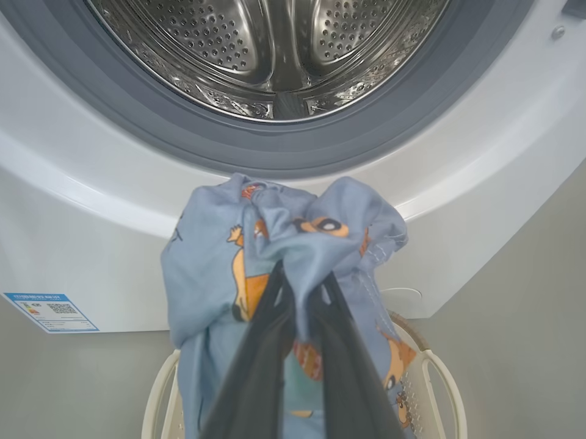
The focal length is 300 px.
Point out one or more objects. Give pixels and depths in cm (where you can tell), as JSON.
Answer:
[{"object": "grey seal", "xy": [286, 155], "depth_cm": 25.2}, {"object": "drum", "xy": [268, 54]}]

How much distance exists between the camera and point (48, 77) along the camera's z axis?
18.8 centimetres

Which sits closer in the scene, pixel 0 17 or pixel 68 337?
pixel 0 17

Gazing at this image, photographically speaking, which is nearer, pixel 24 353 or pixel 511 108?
pixel 511 108

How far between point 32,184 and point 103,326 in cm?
24.8

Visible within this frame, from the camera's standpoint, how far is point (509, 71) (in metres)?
0.211

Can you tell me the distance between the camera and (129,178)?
251 mm

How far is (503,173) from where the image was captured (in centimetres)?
27.0

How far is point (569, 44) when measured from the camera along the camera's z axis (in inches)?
7.74

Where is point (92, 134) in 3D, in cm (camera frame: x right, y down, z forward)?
(-14.5, -6.1, 22.0)

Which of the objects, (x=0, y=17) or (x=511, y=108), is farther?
(x=511, y=108)

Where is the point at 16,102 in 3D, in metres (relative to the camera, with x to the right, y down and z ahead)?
(-0.180, -0.076, 0.195)

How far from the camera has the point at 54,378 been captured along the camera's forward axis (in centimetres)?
39.9

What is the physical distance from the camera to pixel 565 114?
8.90 inches

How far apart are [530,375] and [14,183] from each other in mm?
702

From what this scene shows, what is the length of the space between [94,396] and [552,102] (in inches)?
23.20

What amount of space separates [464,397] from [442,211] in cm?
32.2

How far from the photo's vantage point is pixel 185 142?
0.760 ft
